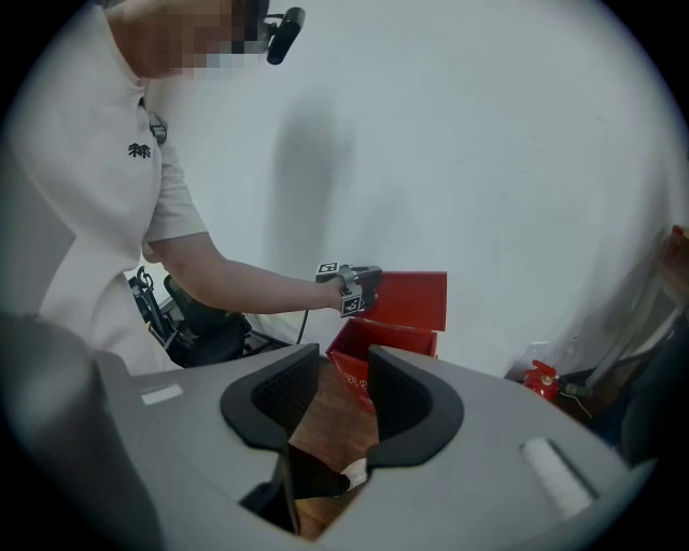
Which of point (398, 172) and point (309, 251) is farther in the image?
point (309, 251)

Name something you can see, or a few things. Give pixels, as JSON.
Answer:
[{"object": "box", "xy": [380, 342]}, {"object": "lid", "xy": [415, 298]}]

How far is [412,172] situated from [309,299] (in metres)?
0.395

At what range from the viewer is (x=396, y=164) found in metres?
0.356

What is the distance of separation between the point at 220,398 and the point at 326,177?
20.21 inches

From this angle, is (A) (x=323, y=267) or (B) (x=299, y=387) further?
(A) (x=323, y=267)

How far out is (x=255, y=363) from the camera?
7.4cm

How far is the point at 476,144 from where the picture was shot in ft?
0.833

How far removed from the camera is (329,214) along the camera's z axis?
478 millimetres

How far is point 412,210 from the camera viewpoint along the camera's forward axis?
39.1 centimetres

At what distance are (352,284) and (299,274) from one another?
0.945 ft

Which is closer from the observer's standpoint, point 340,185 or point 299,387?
point 299,387

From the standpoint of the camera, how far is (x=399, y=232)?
1.404 ft

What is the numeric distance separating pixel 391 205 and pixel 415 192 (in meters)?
0.070

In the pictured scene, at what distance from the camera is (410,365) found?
0.078m

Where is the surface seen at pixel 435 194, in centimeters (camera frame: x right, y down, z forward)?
(22.5, -20.0, 35.3)

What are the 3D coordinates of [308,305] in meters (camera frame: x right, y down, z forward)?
(-0.081, 0.068, 0.344)

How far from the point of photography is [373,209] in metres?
0.428
